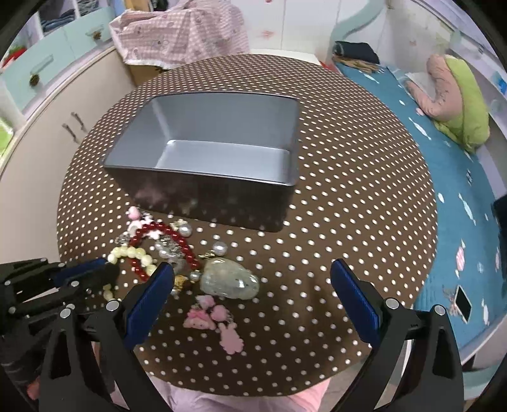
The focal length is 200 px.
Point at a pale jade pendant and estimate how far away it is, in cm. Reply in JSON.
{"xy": [224, 278], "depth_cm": 13.6}
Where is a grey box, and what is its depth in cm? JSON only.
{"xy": [212, 156], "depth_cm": 19.8}
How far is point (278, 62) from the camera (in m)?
0.329
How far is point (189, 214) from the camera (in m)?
0.161
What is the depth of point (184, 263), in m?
0.151
